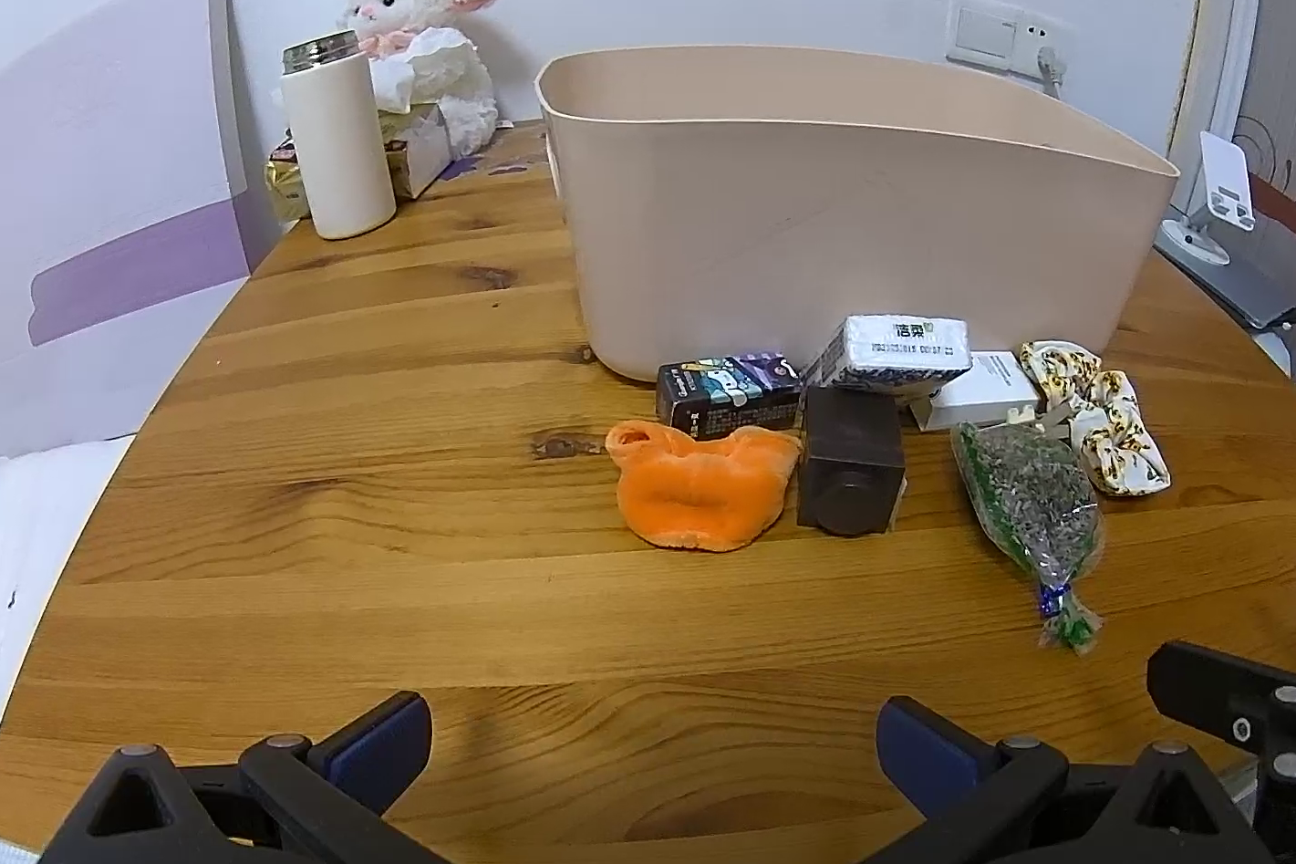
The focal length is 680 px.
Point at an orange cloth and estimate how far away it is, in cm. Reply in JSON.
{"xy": [713, 494], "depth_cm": 21.3}
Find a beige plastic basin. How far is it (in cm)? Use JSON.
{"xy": [749, 198], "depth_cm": 20.7}
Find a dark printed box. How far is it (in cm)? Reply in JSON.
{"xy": [713, 395], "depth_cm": 24.3}
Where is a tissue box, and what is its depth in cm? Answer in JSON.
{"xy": [886, 354], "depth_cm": 20.8}
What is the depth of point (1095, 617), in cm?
18.8
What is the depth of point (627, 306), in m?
0.24
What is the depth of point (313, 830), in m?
0.07
